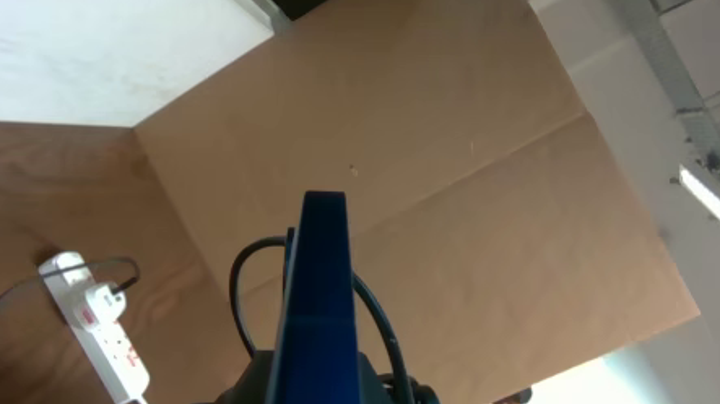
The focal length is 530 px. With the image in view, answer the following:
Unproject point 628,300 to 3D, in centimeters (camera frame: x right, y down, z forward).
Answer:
(47.0, 17.5, 97.4)

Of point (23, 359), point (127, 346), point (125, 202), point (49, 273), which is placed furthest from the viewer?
point (125, 202)

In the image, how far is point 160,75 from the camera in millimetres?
859

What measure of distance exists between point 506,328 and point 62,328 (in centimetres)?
74.7

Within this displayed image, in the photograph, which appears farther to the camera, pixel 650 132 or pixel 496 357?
pixel 650 132

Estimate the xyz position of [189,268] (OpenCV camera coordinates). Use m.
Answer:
(-0.329, 0.128, 0.992)

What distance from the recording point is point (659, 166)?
334.3 centimetres

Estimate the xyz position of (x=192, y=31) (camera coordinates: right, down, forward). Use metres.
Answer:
(-0.251, -0.255, 0.765)

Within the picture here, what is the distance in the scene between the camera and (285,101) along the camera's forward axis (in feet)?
3.264

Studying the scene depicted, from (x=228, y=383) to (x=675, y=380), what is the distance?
3.424 metres

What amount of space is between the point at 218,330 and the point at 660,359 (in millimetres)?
3336

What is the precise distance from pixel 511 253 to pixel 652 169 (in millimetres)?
2814

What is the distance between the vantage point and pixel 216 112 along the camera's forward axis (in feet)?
3.331

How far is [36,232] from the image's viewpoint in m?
0.654

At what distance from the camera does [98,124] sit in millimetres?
919

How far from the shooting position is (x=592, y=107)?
11.023 ft

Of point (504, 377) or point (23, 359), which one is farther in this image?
point (504, 377)

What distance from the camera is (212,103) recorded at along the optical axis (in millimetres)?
1015

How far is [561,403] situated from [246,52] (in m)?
3.359

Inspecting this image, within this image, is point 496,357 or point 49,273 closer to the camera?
point 49,273

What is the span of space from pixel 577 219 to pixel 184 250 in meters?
0.729

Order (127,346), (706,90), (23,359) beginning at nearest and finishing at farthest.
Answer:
(23,359) < (127,346) < (706,90)

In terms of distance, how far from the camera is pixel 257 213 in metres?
1.033
